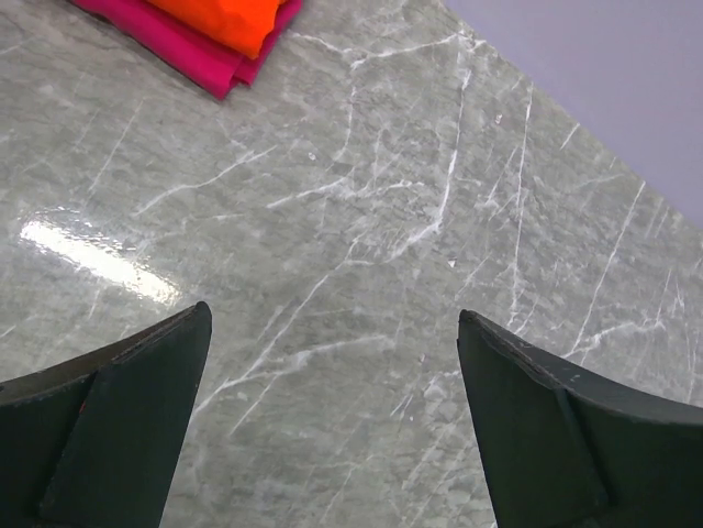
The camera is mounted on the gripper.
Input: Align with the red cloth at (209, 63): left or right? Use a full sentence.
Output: Horizontally, the red cloth at (209, 63) is offset from the gripper to the left.
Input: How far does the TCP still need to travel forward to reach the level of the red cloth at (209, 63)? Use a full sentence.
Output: The fingertips would draw even with the red cloth at (209, 63) after a forward move of 26 cm.
